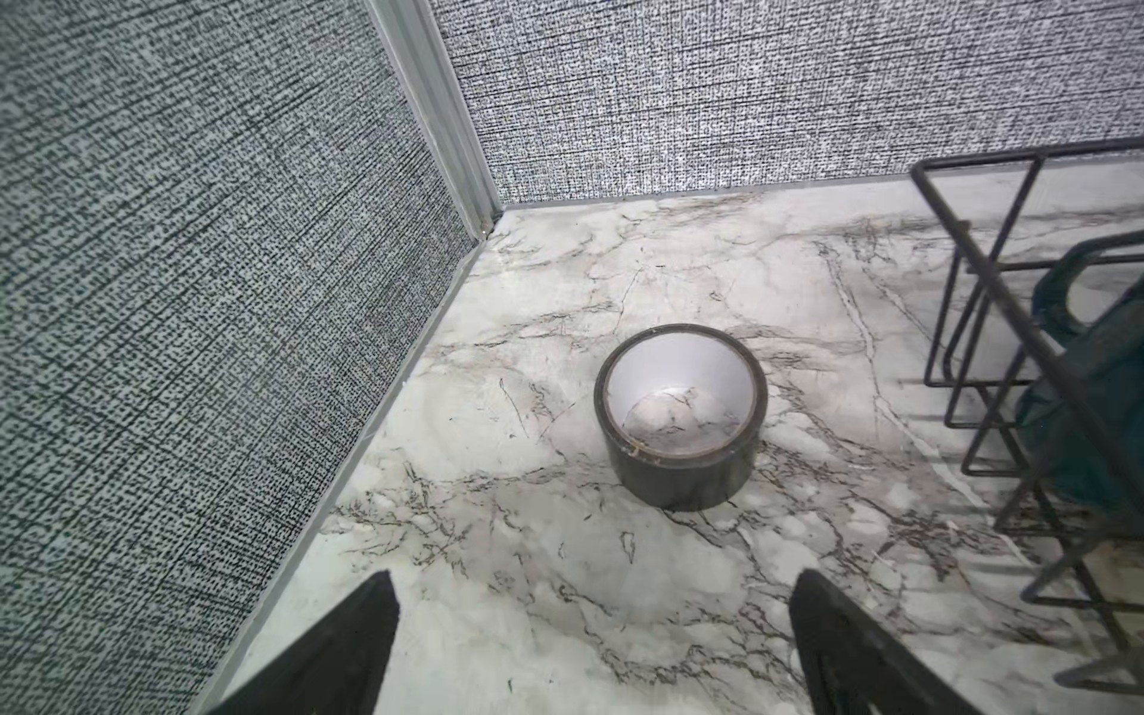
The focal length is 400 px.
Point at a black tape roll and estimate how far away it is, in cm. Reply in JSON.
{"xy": [675, 476], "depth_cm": 19.9}
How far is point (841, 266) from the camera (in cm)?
32.0
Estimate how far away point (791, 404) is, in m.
0.26
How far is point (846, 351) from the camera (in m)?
0.27
